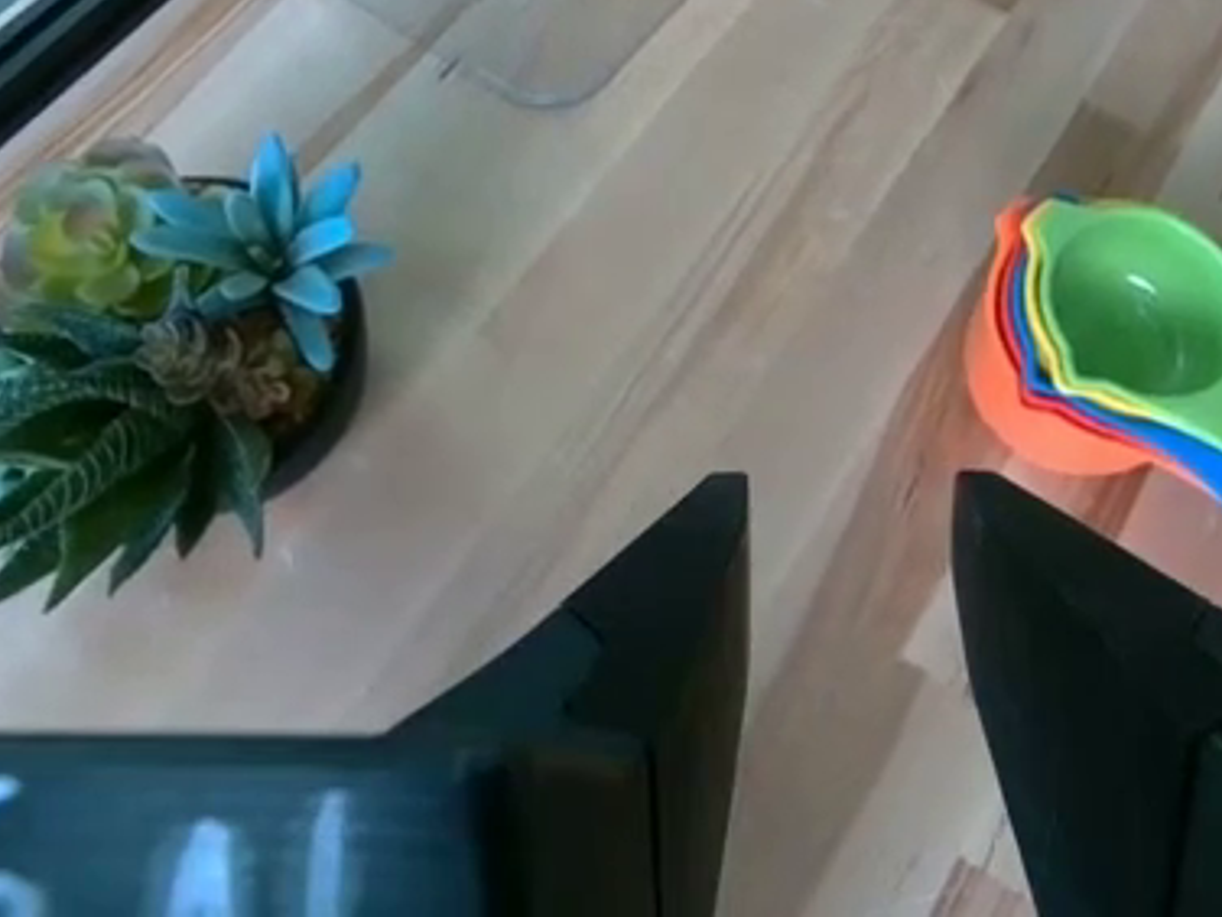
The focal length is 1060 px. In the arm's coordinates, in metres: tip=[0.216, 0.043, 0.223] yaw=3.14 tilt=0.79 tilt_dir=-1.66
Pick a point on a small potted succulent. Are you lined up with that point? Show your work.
Small potted succulent: at (157, 385)
Spot straight below the gripper: (738, 732)
Offset right in the picture ≈ -0.145 m
Offset up in the picture ≈ 0.069 m
Picture right, in the arm's axes = (cos(yaw), sin(yaw)) = (cos(3.14), sin(3.14)) = (-1.000, 0.002)
Picture up, in the arm's axes = (-sin(yaw), cos(yaw)) = (-0.002, -1.000)
Move = offset right × picture right + offset up × picture up = -0.145 × (-1.000, 0.002) + 0.069 × (-0.002, -1.000) = (0.145, -0.069) m
New position = tip + move = (0.216, 0.043) + (0.145, -0.069) = (0.361, -0.026) m
Distance to move = √(0.145² + (-0.069)²) = 0.161 m
Lined up (within 0.02 m)? 0.161 ≥ 0.02, so no
